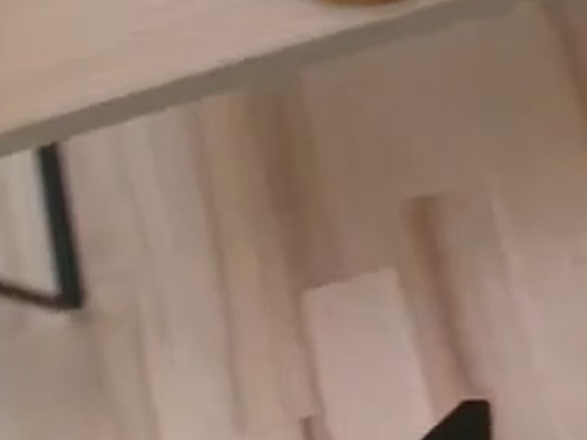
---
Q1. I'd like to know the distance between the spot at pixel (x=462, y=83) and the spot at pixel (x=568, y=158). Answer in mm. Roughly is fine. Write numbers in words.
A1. fifty-eight millimetres

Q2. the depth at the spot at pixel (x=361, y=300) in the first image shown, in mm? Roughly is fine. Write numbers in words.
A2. three hundred twenty-nine millimetres

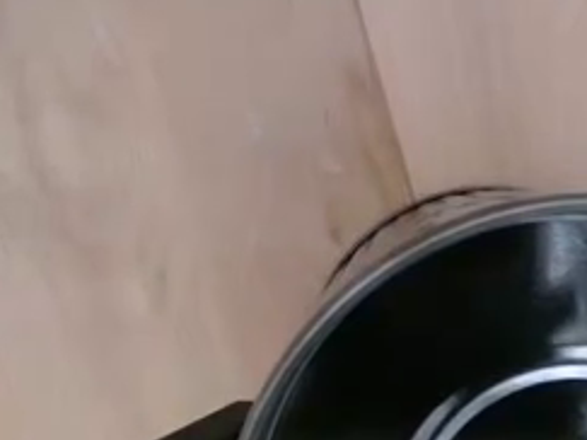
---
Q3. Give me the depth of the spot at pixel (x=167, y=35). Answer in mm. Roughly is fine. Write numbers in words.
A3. one hundred sixty-nine millimetres

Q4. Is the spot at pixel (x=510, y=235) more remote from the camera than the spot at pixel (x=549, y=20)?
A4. no

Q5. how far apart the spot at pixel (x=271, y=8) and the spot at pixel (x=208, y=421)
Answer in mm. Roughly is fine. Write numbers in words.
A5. ninety-three millimetres

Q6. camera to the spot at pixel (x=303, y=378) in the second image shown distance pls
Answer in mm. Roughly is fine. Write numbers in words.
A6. eighty-one millimetres

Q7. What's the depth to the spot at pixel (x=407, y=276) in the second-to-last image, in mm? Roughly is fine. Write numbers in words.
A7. three hundred twenty-six millimetres

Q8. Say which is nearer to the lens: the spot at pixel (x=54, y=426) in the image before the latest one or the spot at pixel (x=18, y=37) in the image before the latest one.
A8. the spot at pixel (x=18, y=37) in the image before the latest one

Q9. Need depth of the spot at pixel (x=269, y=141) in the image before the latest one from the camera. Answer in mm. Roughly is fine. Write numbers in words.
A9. three hundred sixty-two millimetres

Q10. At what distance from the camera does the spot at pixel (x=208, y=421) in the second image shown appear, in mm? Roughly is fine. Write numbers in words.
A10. one hundred three millimetres

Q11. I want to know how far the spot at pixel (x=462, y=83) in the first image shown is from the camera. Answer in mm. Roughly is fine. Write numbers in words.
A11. three hundred forty-one millimetres

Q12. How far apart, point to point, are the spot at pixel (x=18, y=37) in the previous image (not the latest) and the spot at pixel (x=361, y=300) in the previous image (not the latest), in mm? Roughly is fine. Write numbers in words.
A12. one hundred sixty-two millimetres

